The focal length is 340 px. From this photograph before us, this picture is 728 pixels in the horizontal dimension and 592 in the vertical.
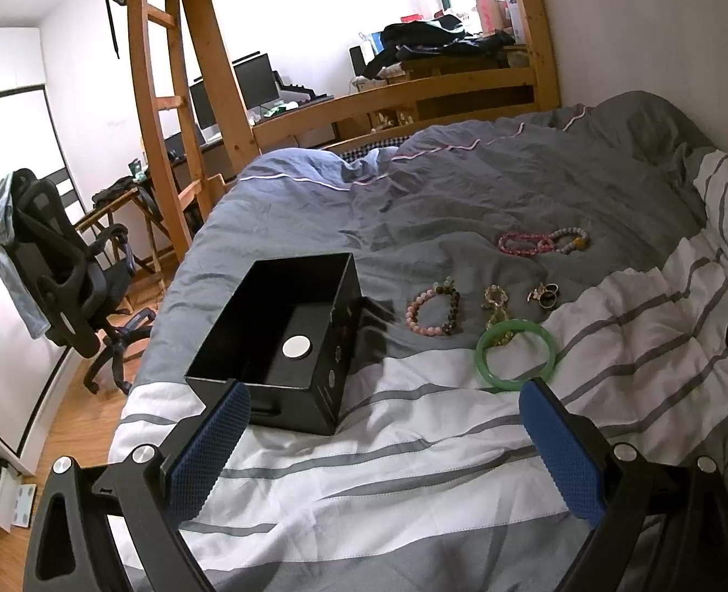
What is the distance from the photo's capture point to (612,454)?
0.059m

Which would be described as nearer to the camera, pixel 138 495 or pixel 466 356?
pixel 138 495

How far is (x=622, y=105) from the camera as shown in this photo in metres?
0.522

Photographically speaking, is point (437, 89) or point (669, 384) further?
point (437, 89)

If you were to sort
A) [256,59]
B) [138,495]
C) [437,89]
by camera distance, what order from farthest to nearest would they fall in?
[256,59] > [437,89] > [138,495]

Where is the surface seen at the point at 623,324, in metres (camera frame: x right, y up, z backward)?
(0.245, -0.028, -0.250)

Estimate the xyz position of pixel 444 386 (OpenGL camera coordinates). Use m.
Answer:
(0.066, -0.075, -0.268)

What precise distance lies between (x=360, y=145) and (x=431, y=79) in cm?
32.6

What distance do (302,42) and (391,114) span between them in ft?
2.626

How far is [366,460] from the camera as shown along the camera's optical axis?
0.228 m

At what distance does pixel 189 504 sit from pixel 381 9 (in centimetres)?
239.9

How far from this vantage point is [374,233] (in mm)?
479

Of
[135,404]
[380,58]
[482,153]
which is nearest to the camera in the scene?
[135,404]

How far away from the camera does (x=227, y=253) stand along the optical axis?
18.88 inches

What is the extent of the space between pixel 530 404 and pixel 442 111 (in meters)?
1.168

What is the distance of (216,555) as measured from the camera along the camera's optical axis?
166mm

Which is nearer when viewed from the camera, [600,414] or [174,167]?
[600,414]

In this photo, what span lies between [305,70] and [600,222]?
207.2 cm

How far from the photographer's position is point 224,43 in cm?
72.5

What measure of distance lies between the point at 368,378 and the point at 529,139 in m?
0.618

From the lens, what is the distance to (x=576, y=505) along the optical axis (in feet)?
0.193

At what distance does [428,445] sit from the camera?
0.746 feet

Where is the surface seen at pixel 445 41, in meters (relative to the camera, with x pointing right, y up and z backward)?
(0.287, 0.959, -0.977)
